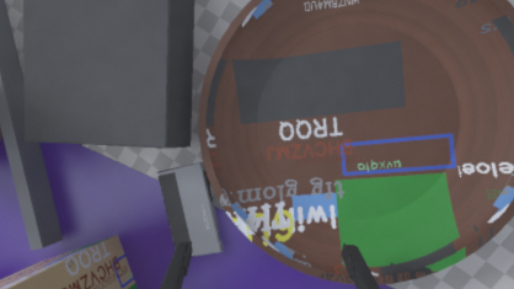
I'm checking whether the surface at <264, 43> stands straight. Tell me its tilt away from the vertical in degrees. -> 62
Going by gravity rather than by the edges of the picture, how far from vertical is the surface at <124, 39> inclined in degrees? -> 90
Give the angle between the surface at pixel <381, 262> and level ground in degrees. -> 42
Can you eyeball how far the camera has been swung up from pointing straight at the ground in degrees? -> 9
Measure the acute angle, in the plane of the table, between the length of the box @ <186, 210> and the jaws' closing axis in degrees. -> 76
